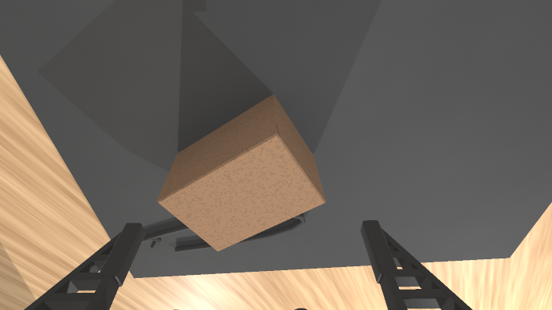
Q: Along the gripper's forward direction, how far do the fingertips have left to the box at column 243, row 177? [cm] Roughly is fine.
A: The box at column 243, row 177: 2 centimeters.
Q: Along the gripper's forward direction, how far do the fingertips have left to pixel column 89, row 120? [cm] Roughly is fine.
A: Pixel column 89, row 120: 6 centimeters.
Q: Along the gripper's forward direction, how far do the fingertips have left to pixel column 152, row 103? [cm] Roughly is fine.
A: Pixel column 152, row 103: 7 centimeters.
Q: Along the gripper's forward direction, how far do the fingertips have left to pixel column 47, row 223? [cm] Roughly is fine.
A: Pixel column 47, row 223: 6 centimeters.
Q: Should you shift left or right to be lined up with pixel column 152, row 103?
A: Left.
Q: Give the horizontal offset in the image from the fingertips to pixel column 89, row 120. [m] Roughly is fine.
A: From here, 0.10 meters to the left.
